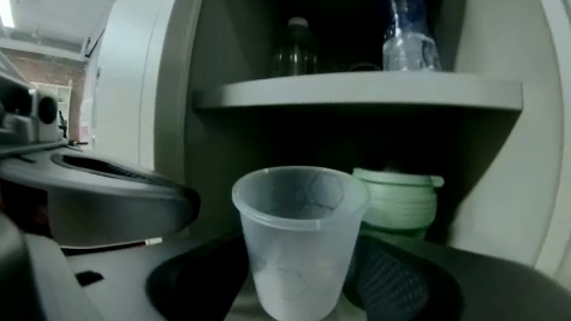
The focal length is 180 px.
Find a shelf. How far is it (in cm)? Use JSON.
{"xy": [360, 93], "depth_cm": 11.7}
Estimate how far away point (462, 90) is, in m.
0.09
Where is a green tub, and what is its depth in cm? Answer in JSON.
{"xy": [400, 201], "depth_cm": 12.5}
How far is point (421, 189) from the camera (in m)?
0.13
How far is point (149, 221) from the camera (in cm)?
7.2
